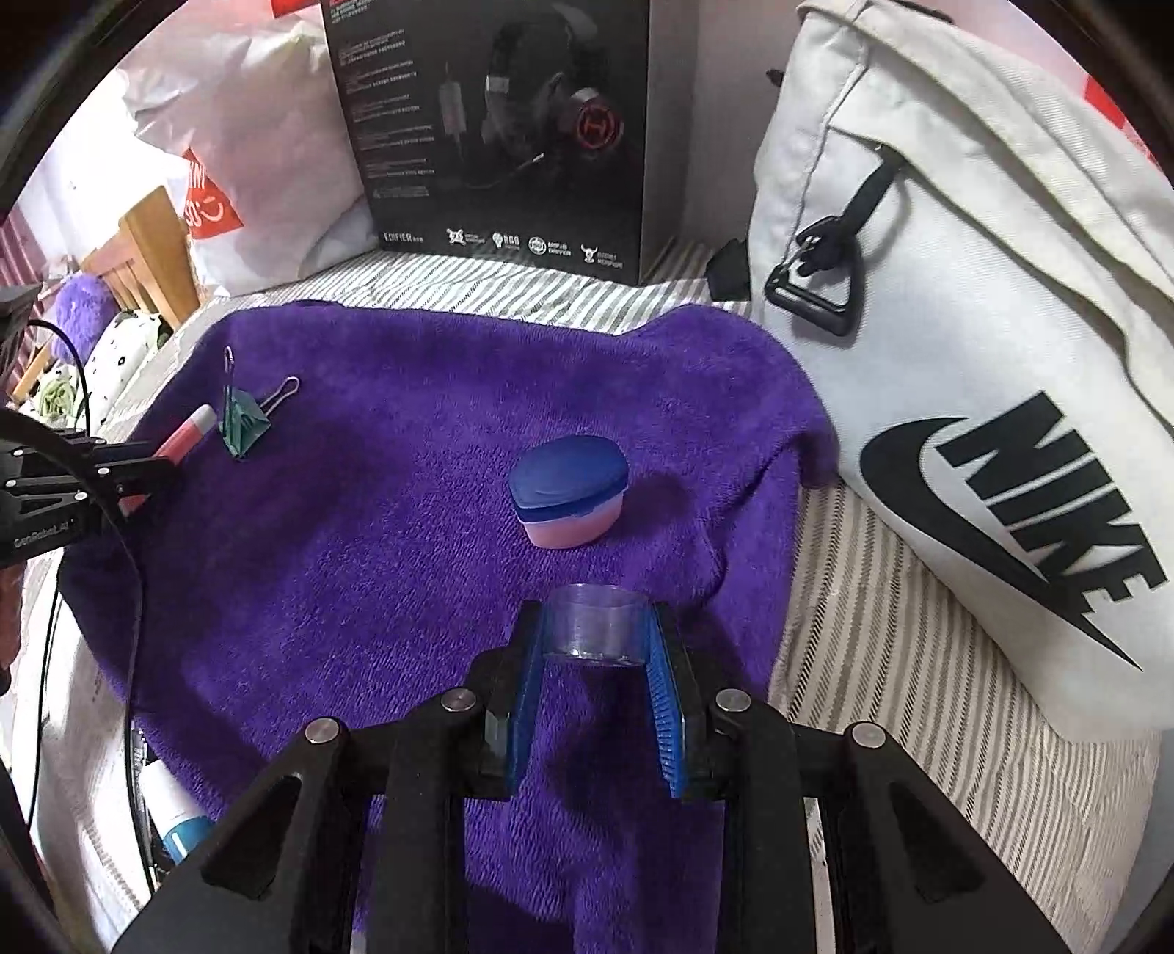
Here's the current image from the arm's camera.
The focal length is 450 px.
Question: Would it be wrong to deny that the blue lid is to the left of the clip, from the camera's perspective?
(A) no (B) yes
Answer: (A)

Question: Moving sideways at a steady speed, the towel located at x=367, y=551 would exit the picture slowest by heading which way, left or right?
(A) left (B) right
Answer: (B)

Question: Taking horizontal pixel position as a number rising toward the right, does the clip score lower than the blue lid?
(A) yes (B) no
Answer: (A)

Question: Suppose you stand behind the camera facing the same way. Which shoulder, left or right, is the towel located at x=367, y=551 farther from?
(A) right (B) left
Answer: (A)

